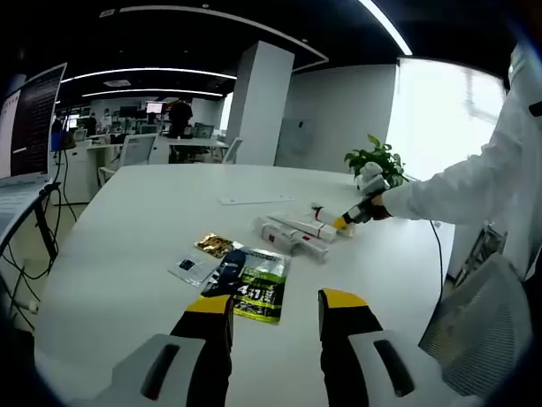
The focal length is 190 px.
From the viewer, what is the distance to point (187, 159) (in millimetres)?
3235

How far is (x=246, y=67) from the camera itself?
2.68 m

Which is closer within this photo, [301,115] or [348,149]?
[348,149]

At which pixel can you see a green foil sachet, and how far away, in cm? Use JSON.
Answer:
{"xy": [262, 292], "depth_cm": 26.1}

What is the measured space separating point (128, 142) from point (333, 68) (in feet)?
11.85

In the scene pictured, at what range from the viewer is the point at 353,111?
262.5 centimetres

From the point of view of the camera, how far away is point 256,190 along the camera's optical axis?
0.73m

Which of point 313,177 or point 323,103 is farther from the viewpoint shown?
point 323,103

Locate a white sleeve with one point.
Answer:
(467, 184)

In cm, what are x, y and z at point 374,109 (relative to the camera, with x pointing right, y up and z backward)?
(158.0, 146.0, -229.5)

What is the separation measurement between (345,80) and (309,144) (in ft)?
4.89

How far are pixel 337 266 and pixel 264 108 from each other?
10.240 feet

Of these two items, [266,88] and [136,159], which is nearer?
[136,159]

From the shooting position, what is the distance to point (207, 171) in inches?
35.21

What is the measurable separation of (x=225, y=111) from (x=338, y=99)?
3663mm

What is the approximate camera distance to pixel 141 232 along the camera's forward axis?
0.34 meters

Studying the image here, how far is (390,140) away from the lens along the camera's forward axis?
2.18 meters

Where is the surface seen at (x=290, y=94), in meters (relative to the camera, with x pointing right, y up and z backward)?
(0.444, 2.580, -3.870)

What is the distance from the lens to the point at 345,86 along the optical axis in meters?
2.68
